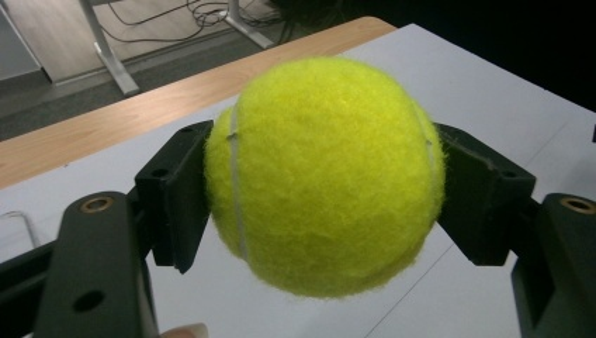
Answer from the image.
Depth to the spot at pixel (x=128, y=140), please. 13.3 inches
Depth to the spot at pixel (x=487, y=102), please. 17.2 inches
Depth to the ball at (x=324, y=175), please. 2.2 inches
